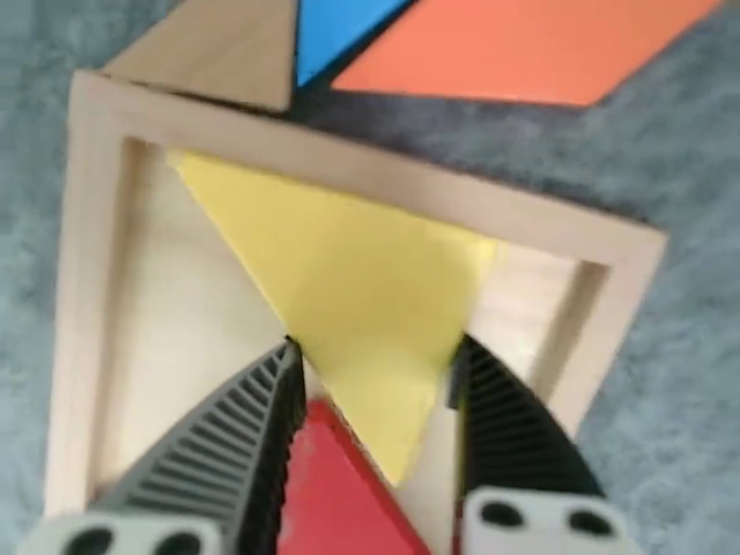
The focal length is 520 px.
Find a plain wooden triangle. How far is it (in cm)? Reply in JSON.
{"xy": [220, 52], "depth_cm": 9.4}
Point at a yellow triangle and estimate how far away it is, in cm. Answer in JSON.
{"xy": [347, 271], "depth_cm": 11.2}
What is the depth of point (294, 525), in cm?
13.8
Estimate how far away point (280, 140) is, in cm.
10.1
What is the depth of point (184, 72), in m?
0.10
